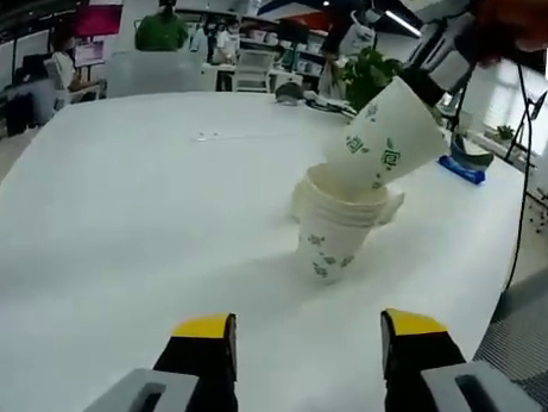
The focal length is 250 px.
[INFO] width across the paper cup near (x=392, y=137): 5.6 cm
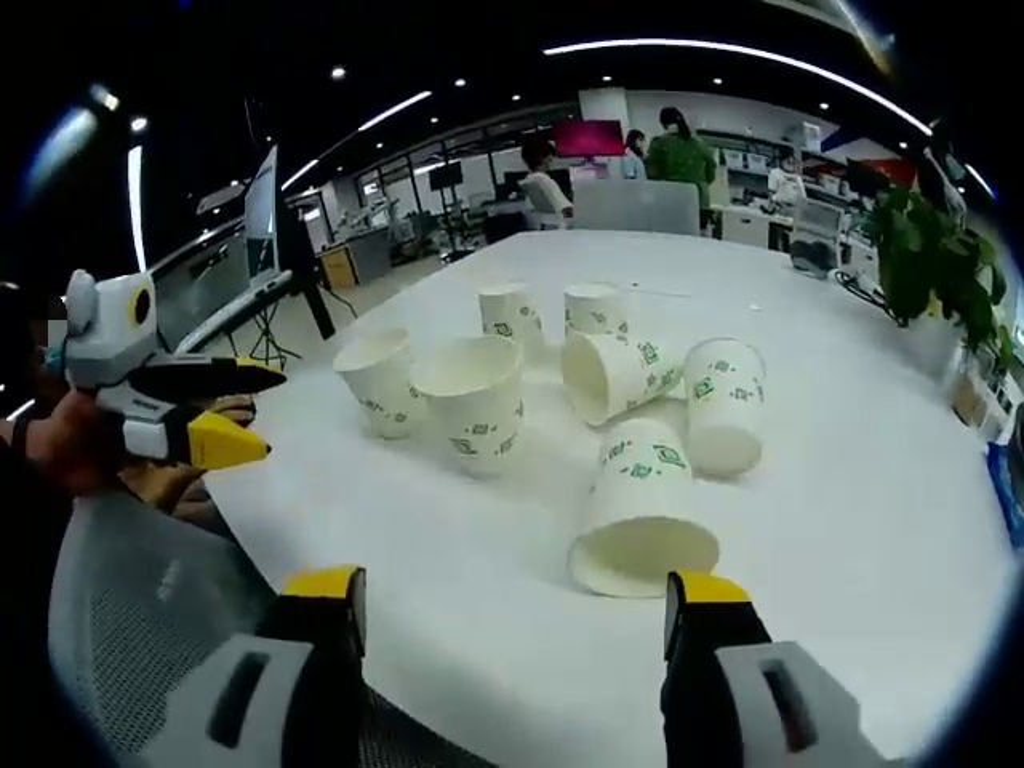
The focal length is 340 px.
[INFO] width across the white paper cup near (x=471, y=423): 5.9 cm
